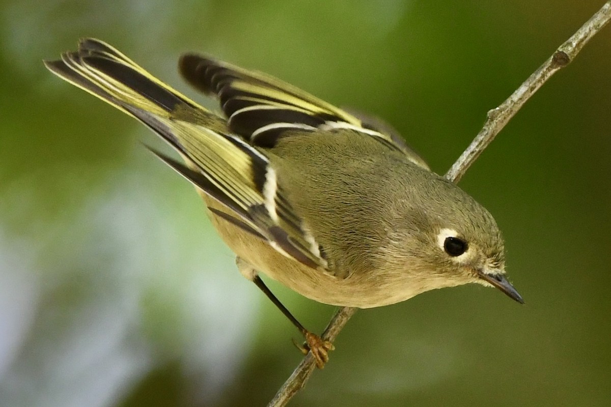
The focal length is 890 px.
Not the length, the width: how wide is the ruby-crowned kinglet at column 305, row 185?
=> It's about 1.4 inches across.
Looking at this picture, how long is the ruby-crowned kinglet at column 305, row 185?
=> Probably 3.9 inches.
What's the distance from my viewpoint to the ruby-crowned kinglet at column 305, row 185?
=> About 6.7 inches from the camera.
